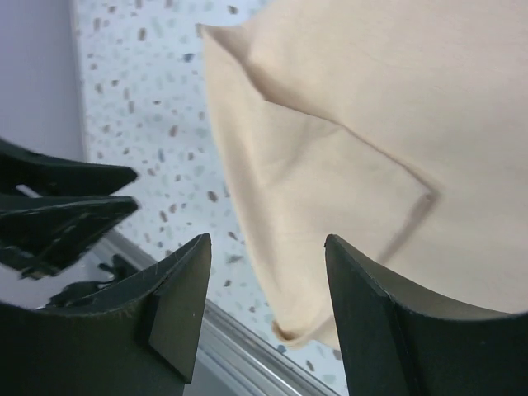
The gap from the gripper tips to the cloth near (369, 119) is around 11.0 centimetres.
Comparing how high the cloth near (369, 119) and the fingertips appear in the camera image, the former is higher.
